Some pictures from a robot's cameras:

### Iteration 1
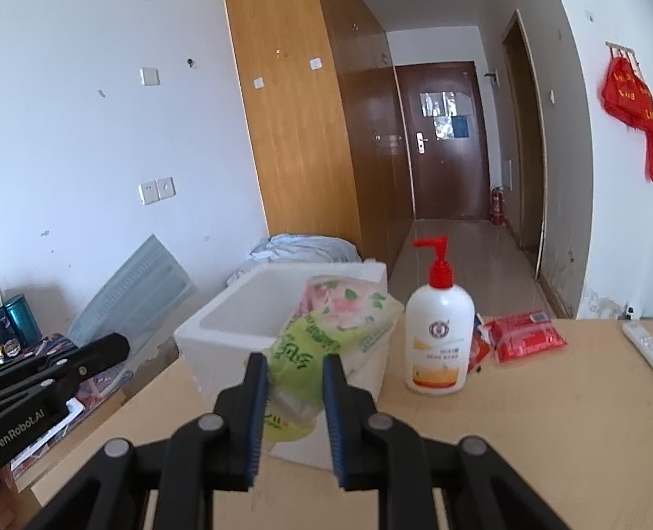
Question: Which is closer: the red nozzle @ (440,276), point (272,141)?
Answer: The red nozzle @ (440,276).


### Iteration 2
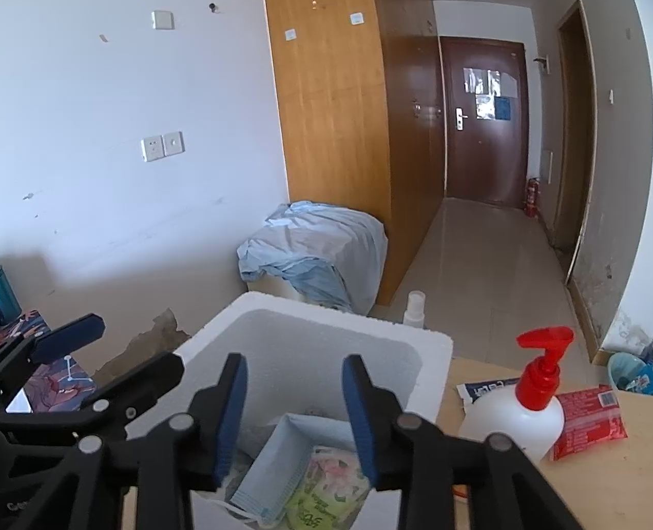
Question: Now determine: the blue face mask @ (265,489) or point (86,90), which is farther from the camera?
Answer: Point (86,90).

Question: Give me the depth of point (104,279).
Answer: Around 0.857 meters.

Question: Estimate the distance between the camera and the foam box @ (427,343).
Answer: Around 0.197 meters.

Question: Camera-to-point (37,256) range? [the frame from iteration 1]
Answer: Around 0.679 meters.

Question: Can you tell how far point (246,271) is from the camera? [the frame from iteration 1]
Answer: Around 1.586 meters.

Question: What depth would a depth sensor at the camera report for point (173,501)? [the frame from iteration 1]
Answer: Around 0.044 meters.

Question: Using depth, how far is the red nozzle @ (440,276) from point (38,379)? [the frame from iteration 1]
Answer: Around 0.341 meters.

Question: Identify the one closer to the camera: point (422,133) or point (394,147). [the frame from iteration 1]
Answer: Point (394,147).

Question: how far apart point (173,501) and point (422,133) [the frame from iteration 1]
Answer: Around 4.152 meters.

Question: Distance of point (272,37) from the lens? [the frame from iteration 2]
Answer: Around 1.327 meters.

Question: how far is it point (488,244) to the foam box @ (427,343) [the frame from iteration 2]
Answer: Around 2.640 meters.

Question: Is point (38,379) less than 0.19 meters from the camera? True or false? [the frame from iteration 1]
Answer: True.

